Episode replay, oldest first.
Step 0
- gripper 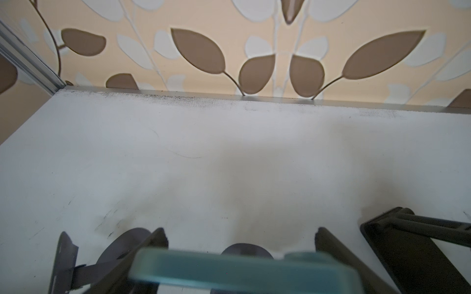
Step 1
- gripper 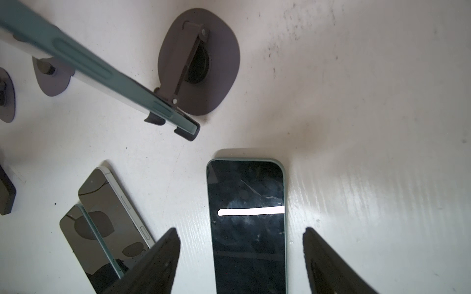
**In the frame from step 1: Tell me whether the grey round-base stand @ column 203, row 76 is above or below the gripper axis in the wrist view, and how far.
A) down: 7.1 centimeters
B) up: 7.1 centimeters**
B

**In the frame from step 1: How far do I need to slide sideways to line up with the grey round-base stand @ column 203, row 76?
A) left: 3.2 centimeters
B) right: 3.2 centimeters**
A

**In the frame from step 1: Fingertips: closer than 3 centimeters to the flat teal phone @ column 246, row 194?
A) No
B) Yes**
A

